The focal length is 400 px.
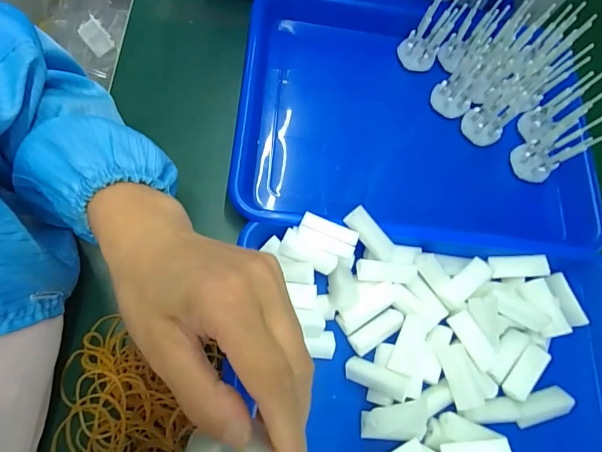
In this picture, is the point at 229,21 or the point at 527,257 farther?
the point at 229,21

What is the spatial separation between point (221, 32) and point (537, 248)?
36.1cm

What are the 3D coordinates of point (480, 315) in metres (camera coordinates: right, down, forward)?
(0.144, 0.072, 0.329)

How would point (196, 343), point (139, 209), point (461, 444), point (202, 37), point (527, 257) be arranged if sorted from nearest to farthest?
point (196, 343) < point (139, 209) < point (461, 444) < point (527, 257) < point (202, 37)

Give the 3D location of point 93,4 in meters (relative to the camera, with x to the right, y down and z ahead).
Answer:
(-0.520, -0.553, 0.958)

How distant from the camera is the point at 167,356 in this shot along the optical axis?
0.554ft

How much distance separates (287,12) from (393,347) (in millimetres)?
341

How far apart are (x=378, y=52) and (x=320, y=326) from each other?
293 mm

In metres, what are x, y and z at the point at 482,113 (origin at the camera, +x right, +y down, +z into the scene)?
(0.171, -0.106, 0.386)

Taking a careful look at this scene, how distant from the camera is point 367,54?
425mm

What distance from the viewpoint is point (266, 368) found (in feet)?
0.521

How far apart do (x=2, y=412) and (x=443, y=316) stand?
0.302 m

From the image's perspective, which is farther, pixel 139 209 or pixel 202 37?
pixel 202 37

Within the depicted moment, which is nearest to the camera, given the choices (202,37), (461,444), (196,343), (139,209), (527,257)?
(196,343)

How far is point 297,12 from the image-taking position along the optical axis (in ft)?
1.342

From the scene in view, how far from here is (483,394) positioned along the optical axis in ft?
1.013

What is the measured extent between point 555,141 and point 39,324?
43.3 cm

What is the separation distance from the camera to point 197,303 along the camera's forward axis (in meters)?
0.163

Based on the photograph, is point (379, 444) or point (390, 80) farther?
point (390, 80)

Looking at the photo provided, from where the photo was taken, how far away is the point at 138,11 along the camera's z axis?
389mm

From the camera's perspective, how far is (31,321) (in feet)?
0.706

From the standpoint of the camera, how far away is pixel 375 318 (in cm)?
32.5

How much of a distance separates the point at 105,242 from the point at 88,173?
47 millimetres
